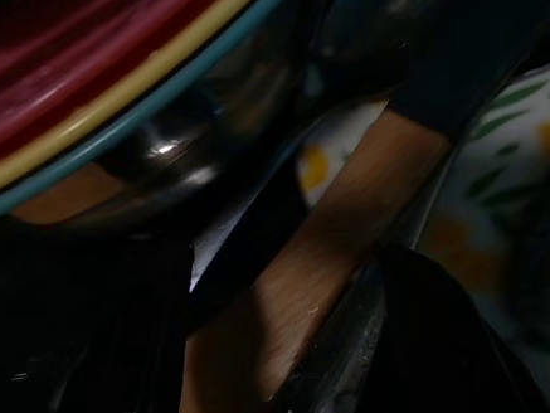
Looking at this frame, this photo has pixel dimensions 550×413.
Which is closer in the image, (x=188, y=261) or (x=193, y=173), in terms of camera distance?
(x=188, y=261)

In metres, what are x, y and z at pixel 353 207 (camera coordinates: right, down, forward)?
(0.018, 0.000, 0.117)

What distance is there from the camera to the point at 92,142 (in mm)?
81

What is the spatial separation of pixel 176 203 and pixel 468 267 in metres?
0.080

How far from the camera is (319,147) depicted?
0.154 metres

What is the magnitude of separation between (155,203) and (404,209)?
69mm

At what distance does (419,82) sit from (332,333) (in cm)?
6.2

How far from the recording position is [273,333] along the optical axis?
0.109 m

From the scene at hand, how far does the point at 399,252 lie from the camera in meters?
0.105

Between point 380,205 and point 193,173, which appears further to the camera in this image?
point 193,173

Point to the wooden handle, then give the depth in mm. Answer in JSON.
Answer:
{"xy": [273, 312], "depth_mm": 111}

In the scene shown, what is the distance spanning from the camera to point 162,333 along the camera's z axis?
78 mm

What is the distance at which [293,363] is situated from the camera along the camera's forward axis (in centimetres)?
10.6

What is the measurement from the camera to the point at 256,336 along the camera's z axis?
110 mm

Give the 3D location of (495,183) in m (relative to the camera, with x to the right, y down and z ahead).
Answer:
(0.056, -0.006, 0.131)

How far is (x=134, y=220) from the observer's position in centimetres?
14.6

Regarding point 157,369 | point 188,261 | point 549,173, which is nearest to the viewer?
point 157,369

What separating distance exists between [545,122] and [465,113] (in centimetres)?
3.0
